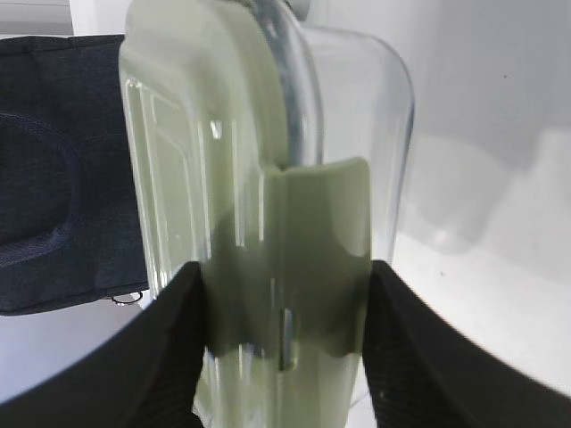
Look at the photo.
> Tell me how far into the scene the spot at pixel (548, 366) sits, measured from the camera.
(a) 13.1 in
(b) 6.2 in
(b)
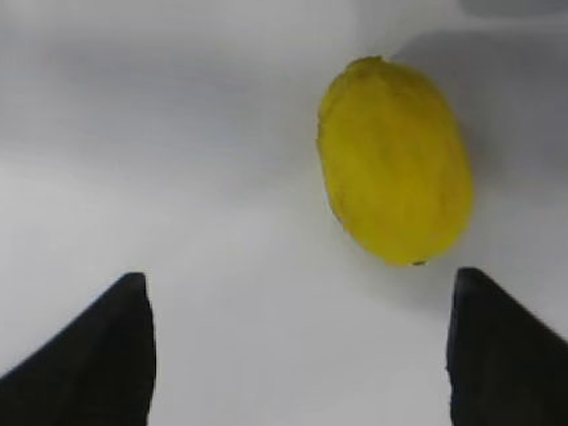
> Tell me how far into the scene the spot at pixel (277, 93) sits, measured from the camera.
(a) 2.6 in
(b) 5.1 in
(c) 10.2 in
(c)
